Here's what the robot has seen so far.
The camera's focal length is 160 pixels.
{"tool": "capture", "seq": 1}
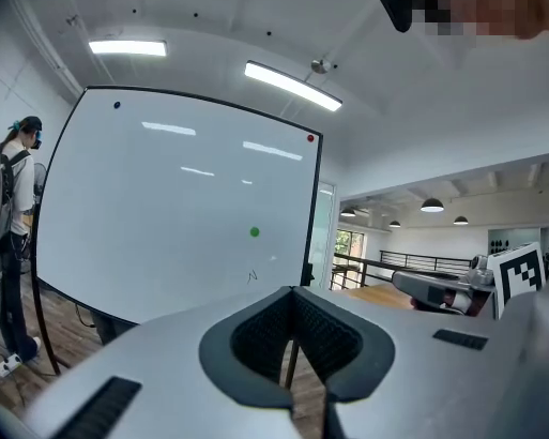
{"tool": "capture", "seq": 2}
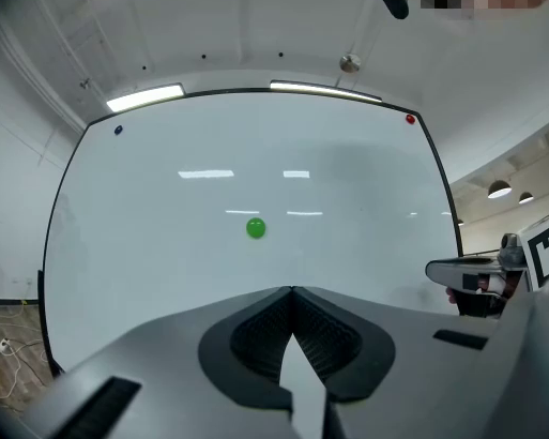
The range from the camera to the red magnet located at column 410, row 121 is 0.30 m.
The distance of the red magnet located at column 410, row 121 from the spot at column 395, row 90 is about 2.59 m.
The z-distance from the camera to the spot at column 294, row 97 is 0.32 m.
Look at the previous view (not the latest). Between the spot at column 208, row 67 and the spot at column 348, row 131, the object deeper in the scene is the spot at column 348, row 131.
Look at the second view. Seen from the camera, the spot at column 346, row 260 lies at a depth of 0.24 m.
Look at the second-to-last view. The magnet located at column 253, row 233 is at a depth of 0.56 m.
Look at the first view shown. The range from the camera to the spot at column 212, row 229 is 0.53 m.
